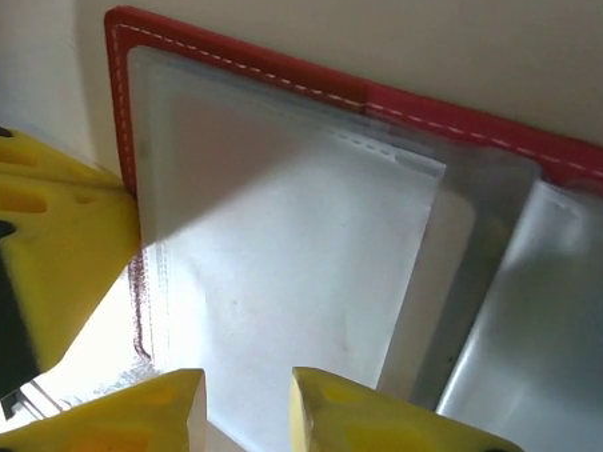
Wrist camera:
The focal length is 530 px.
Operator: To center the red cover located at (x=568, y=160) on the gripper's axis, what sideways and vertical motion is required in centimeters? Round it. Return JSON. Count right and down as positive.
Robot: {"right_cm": 4, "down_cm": -5}
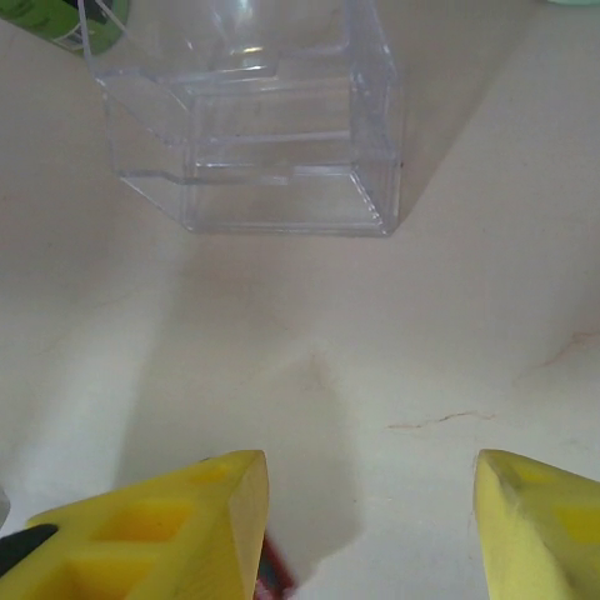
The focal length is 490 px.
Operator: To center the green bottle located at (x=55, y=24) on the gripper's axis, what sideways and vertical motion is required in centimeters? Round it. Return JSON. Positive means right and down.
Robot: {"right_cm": -14, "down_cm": -8}
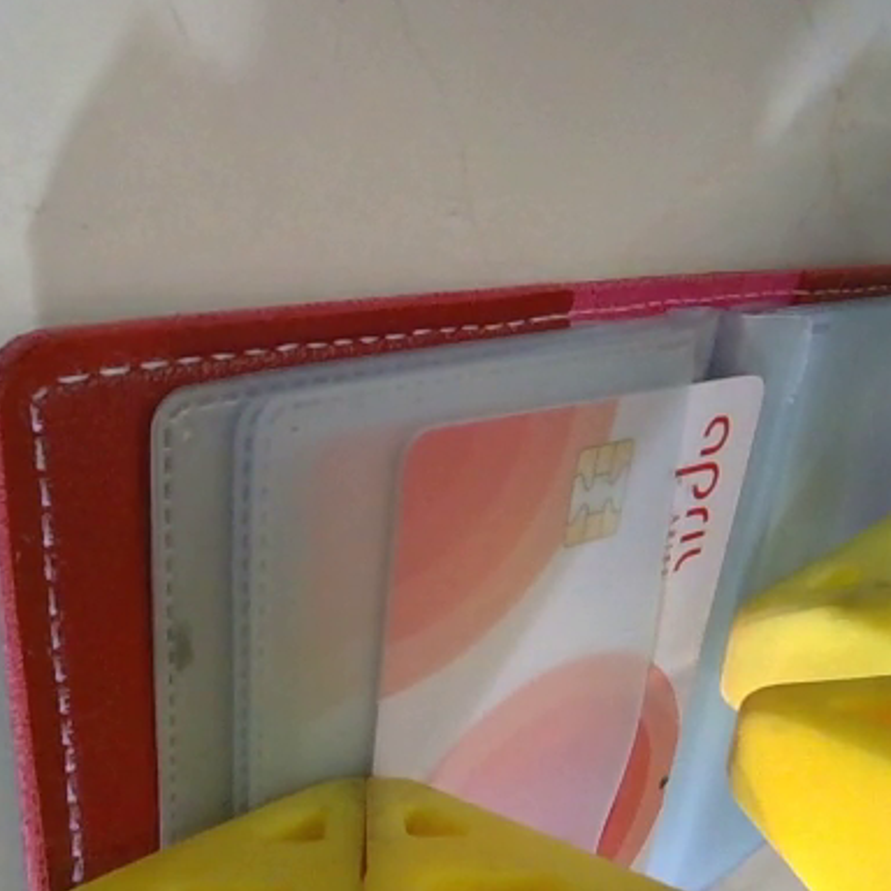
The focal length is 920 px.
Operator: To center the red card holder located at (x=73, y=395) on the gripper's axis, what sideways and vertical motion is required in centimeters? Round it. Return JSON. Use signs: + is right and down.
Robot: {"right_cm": -2, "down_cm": -5}
